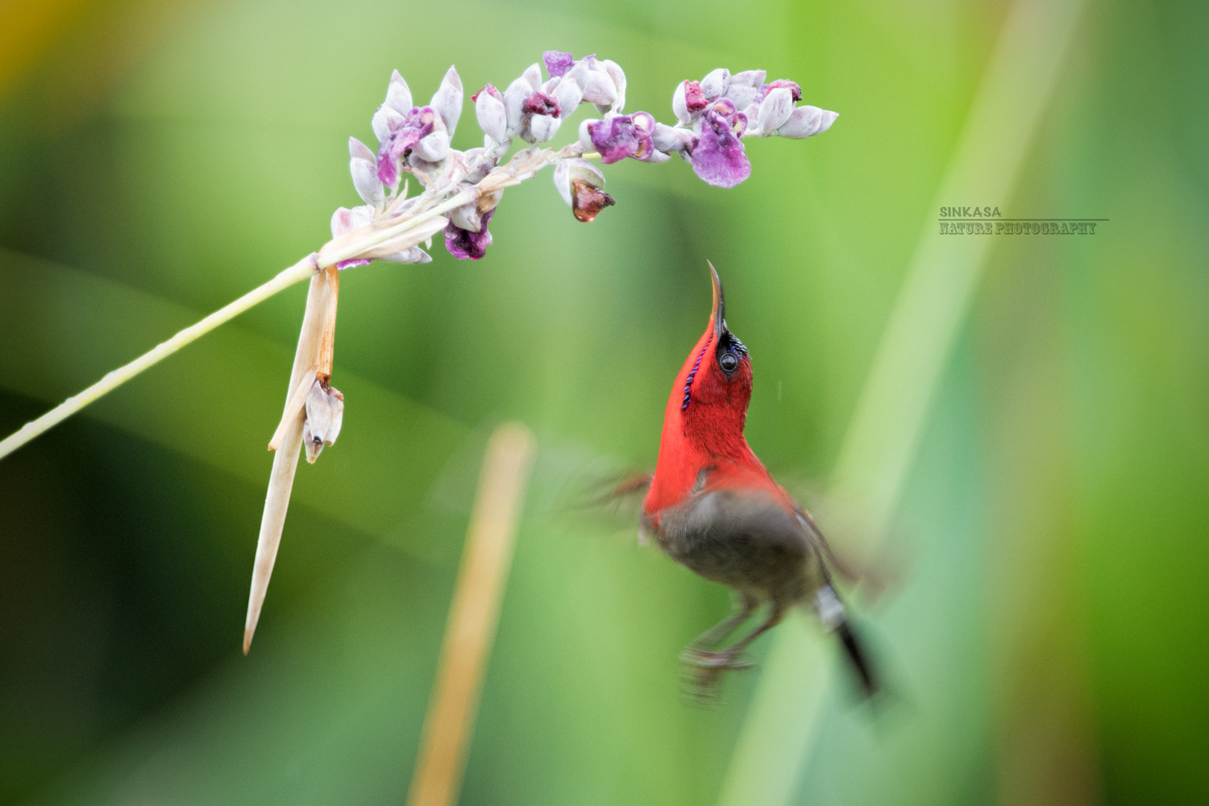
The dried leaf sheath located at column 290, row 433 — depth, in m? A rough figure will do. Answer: 0.23
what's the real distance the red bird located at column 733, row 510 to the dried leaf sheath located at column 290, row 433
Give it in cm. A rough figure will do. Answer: 10
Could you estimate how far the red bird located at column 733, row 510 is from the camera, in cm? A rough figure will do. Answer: 28
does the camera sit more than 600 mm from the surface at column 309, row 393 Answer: no
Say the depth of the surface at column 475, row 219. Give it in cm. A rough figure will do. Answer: 24
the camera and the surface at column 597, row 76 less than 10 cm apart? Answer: no
